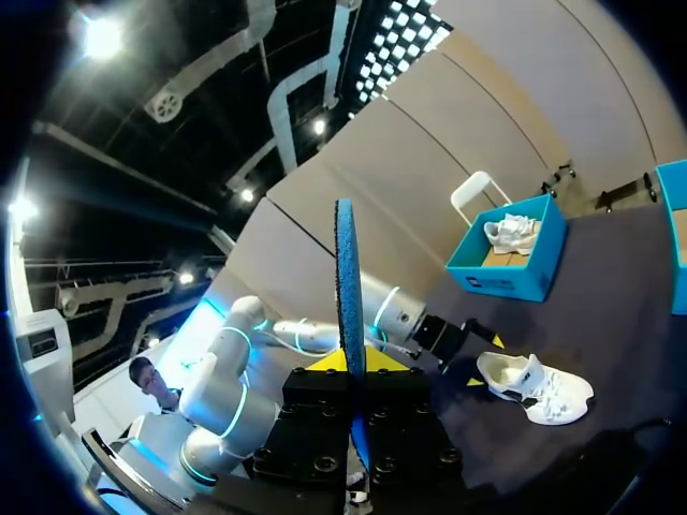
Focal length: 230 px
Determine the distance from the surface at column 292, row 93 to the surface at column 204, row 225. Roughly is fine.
3.8 m

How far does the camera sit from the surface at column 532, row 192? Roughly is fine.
1.8 m

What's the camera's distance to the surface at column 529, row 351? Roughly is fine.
0.4 m

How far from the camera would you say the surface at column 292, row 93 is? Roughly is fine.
3.8 m

